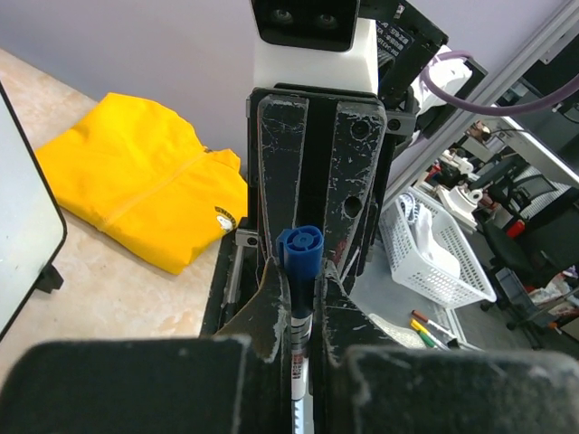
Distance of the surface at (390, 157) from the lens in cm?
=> 19.4
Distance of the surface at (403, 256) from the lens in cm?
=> 87.1
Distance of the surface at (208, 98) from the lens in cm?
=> 77.3
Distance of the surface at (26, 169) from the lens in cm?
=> 38.5
